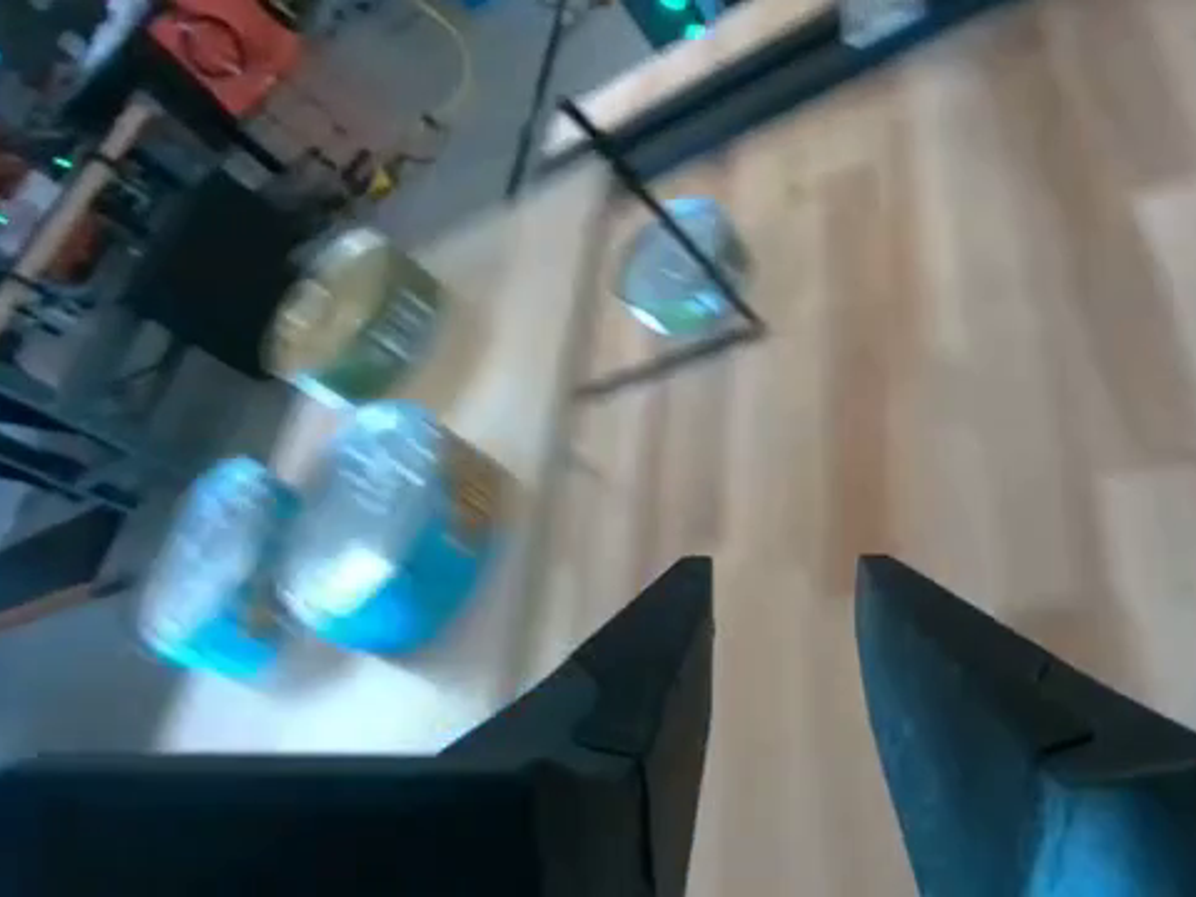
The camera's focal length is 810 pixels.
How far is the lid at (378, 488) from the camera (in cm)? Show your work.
Physical span ≈ 8.0 cm
Opposite edges: (287, 607), (433, 417)
Apparent span = √((433 − 287)² + (607 − 417)²) = 240 px
Distance from the camera = focal length × physical span ÷ apparent span = 810 × 8.0 ÷ 240 = 27.0 cm
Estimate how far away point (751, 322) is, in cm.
48.4
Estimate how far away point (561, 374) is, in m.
0.307
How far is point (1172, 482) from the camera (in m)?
0.308
